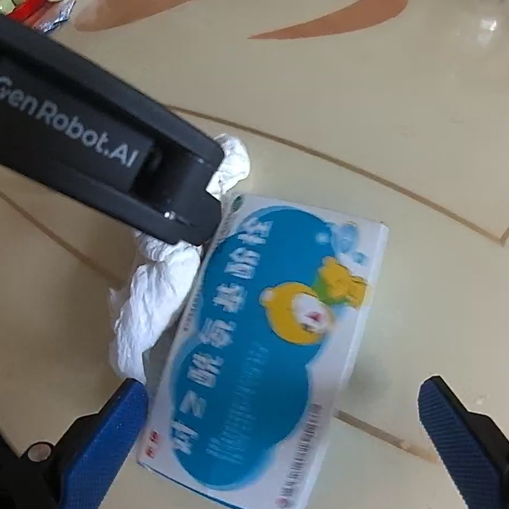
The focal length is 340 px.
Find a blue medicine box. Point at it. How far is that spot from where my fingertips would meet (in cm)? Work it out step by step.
Where the fingertips would meet: at (284, 378), depth ≈ 12.9 cm
Blue medicine box: at (270, 354), depth ≈ 11.0 cm
Ahead = object depth − fingertip depth = 11.0 − 12.9 = -1.9 cm
Right of the fingertips ≈ -0.5 cm
Down from the fingertips ≈ -1.4 cm
Distance = √(ahead² + right² + down²) = √((-1.9)² + (-0.5)² + (-1.4)²) = 2.4 cm
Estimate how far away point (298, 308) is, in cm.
11.3
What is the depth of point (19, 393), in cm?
13.3
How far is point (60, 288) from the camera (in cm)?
14.7
